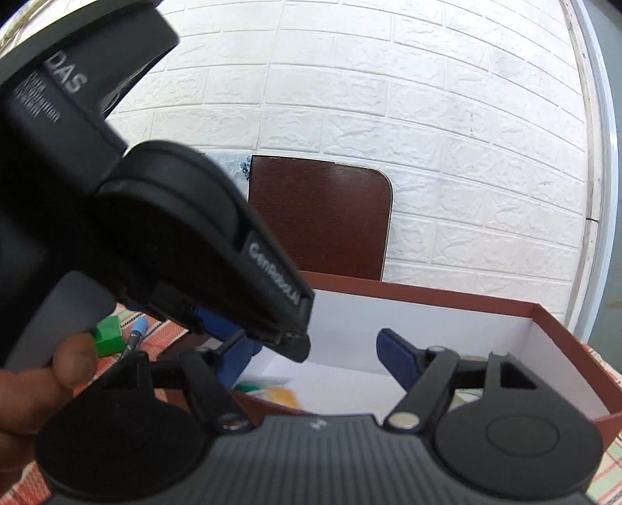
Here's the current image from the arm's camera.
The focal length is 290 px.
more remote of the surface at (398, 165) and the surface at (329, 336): surface at (398, 165)
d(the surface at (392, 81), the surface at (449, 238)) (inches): 10.5
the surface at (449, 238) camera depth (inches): 16.9
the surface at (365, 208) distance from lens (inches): 15.7
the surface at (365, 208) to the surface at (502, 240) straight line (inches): 10.1
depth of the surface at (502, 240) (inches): 16.9
